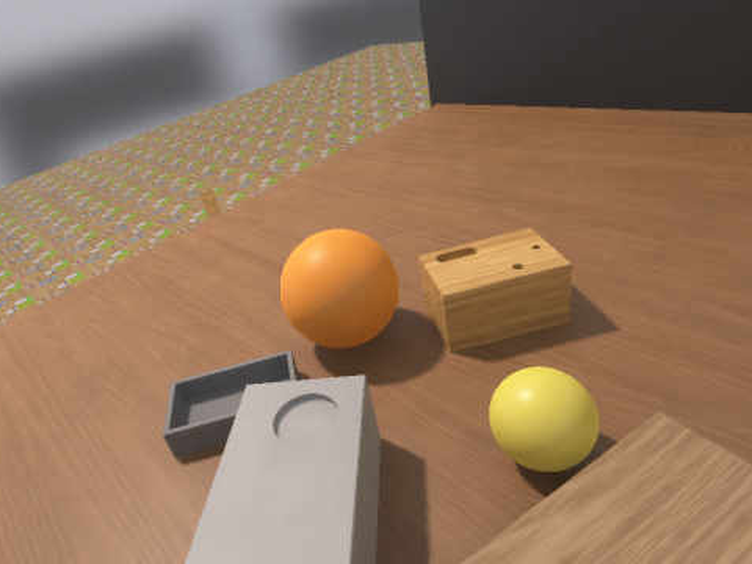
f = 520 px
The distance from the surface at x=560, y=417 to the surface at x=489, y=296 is 88 millimetres.
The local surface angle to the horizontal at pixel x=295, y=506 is 0 degrees.
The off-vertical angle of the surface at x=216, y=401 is 89 degrees.
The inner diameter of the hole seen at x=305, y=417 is 27 millimetres.
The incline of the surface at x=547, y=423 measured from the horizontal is 48 degrees.
